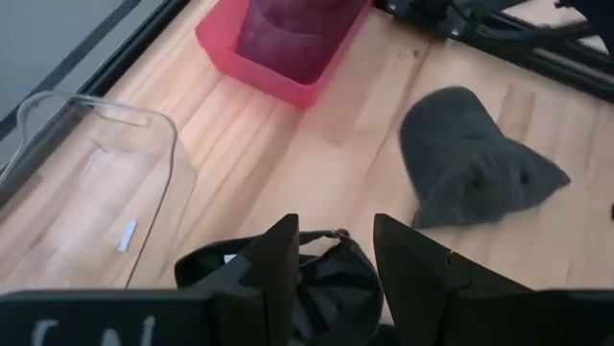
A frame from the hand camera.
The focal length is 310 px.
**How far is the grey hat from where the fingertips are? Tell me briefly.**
About 300 mm.

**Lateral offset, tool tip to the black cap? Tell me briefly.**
Roughly 8 mm left for the black cap.

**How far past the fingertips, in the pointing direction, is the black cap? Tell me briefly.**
194 mm forward.

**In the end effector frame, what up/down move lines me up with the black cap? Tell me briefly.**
Around 189 mm down, I think.

